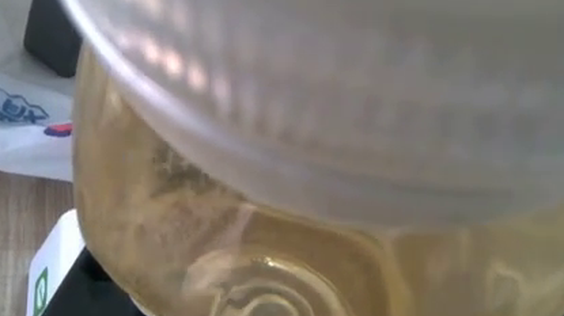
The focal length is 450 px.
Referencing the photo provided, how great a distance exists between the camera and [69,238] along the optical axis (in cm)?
16.4

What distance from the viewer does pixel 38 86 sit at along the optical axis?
264mm

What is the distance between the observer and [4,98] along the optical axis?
0.242m

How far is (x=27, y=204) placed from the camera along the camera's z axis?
21.7 centimetres

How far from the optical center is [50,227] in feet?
0.711

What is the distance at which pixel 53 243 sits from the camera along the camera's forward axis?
0.170m

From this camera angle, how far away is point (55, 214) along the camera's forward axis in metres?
0.222

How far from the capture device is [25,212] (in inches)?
8.38
